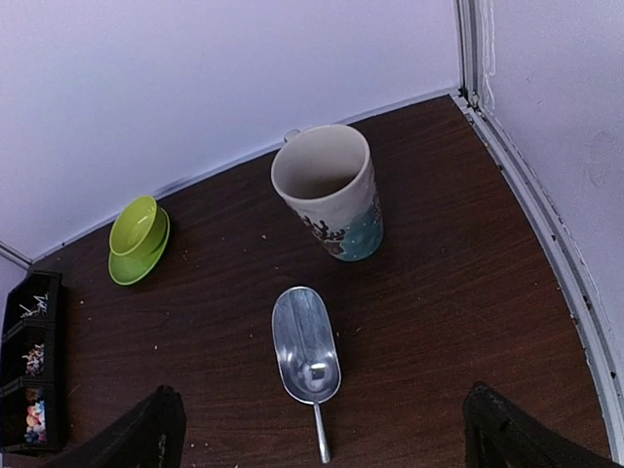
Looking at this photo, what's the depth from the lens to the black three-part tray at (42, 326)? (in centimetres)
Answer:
45 centimetres.
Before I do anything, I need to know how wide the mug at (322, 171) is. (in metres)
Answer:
0.08 metres.
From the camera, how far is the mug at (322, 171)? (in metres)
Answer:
0.33 metres.
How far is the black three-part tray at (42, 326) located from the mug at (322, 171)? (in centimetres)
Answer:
59 centimetres.
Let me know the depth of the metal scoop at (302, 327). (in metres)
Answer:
0.31 metres.
